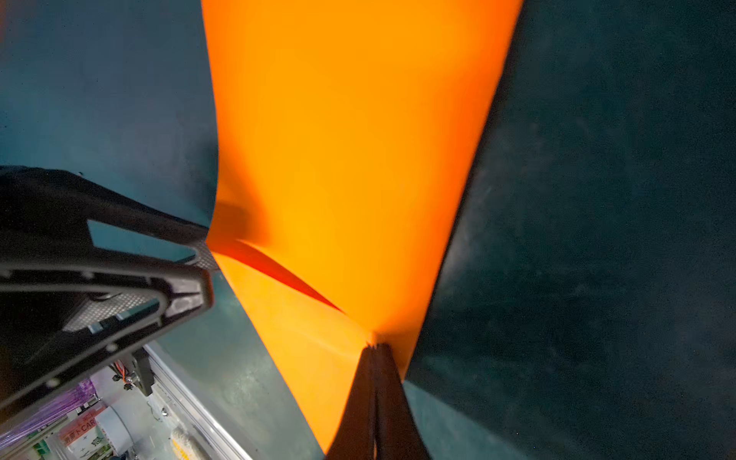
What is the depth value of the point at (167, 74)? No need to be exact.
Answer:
Estimated at 11 centimeters.
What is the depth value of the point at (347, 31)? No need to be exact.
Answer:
Estimated at 6 centimeters.
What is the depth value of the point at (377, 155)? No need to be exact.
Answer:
Estimated at 7 centimeters.
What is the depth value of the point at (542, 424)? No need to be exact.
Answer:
Estimated at 7 centimeters.
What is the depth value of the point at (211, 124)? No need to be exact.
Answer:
Estimated at 10 centimeters.
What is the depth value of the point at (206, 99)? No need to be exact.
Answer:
Estimated at 10 centimeters.
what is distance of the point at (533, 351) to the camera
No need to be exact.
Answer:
That's 7 centimeters.
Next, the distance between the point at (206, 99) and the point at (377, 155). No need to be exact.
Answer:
8 centimeters
